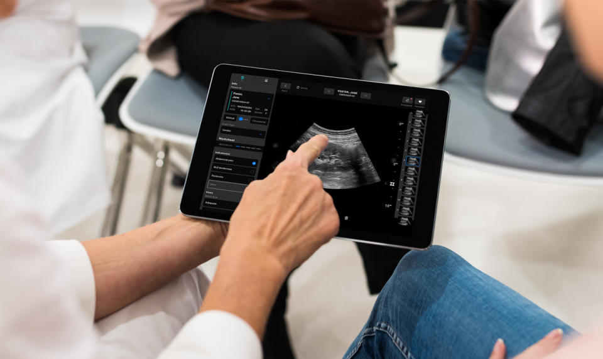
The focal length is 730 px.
length (the tablet @ (x=353, y=156)):
0.240 m
